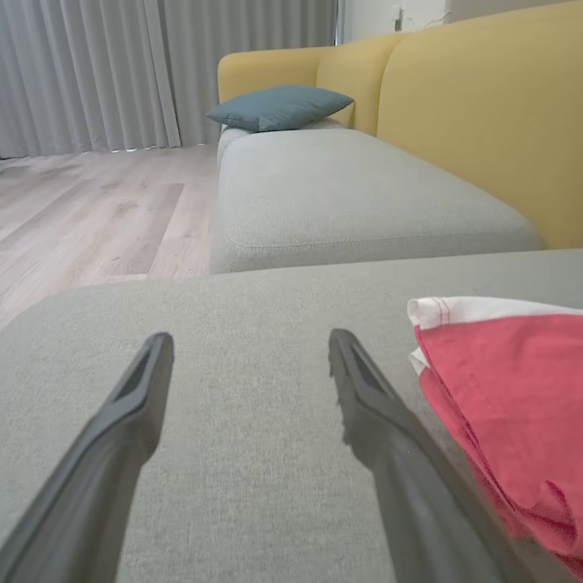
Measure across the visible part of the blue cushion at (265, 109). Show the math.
Physical size ≈ 65.3 cm
Edge pixels: (207, 114), (352, 102)
Apparent size = √((352 − 207)² + (114 − 102)²) = 145 px
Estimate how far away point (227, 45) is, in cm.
322.1
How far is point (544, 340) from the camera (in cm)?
21.6
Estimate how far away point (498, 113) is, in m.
0.80
